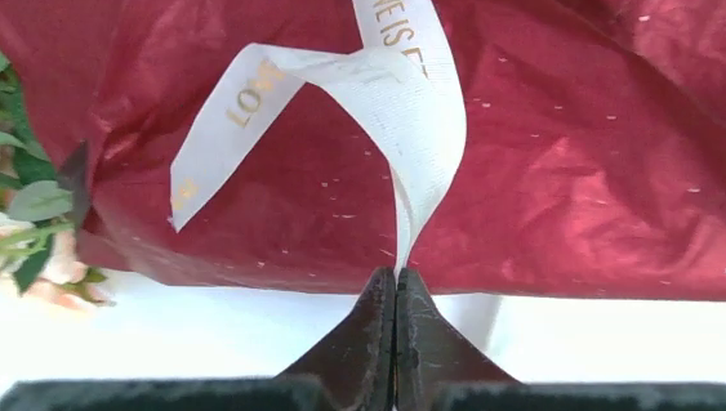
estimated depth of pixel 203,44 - 9.9 in
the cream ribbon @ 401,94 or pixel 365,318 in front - Pixel 365,318
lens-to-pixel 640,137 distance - 7.8 in
